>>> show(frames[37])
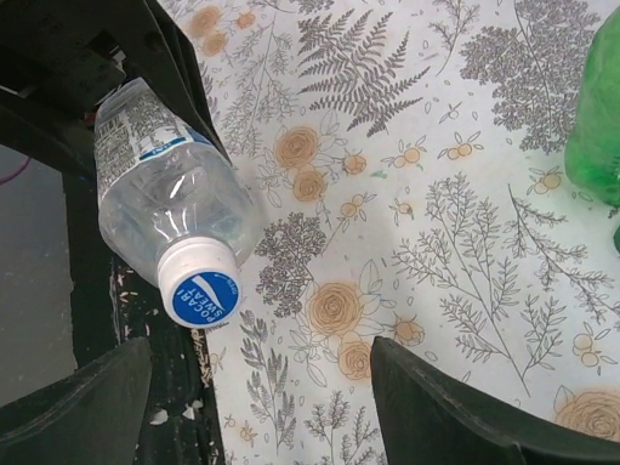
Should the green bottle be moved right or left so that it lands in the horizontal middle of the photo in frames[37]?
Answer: Left.
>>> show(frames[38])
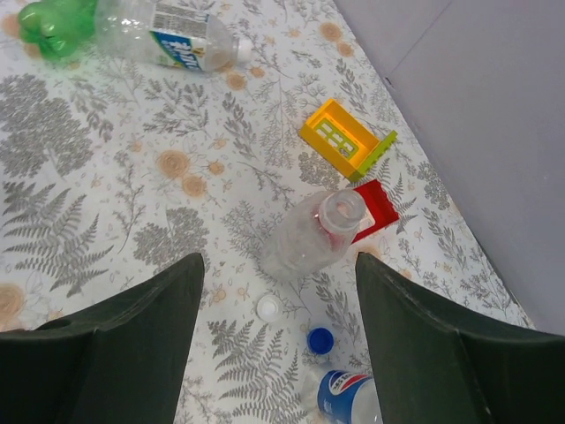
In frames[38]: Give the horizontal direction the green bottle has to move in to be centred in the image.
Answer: Right.
